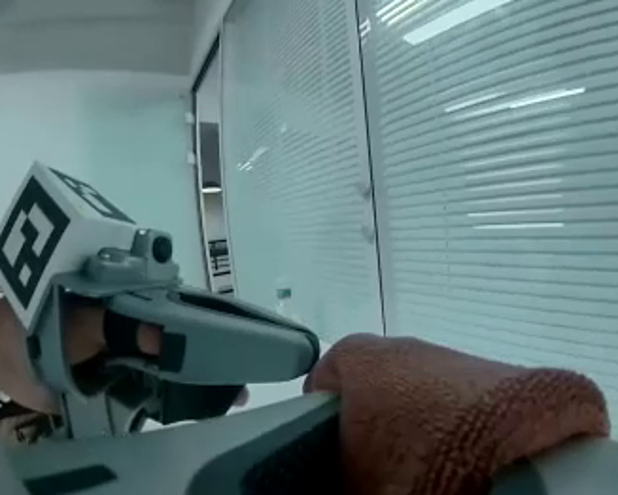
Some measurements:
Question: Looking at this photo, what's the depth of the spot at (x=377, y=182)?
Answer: 61.8 centimetres

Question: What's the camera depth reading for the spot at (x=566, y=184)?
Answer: 29.9 centimetres

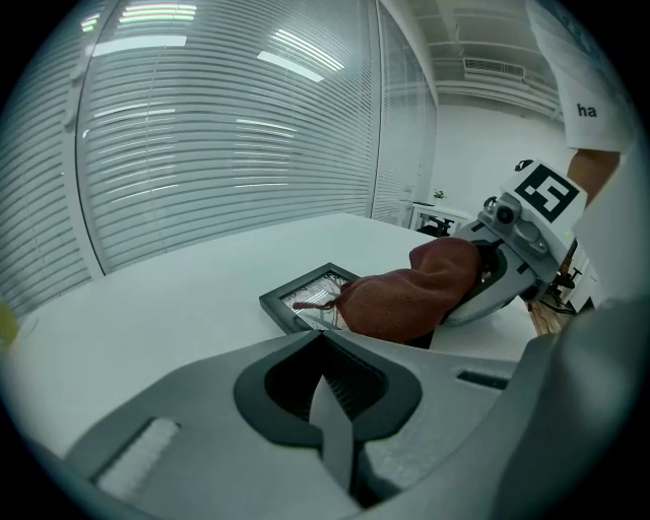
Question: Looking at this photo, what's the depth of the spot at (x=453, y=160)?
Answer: 172.2 centimetres

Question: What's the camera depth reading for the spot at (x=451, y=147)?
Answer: 164.9 centimetres

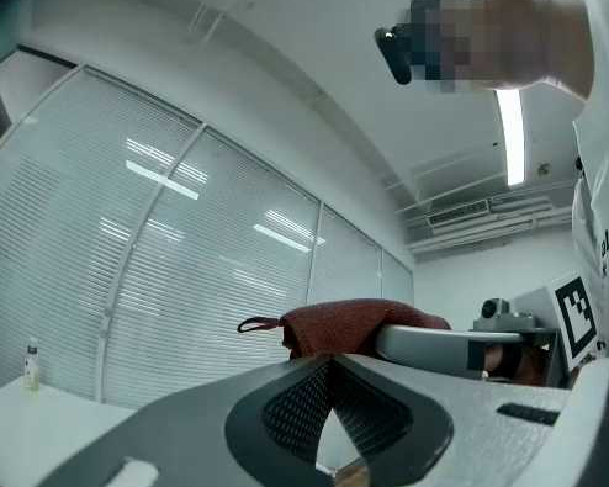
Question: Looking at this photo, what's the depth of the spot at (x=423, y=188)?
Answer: 237.3 centimetres

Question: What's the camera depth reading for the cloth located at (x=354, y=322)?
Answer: 12.1 centimetres

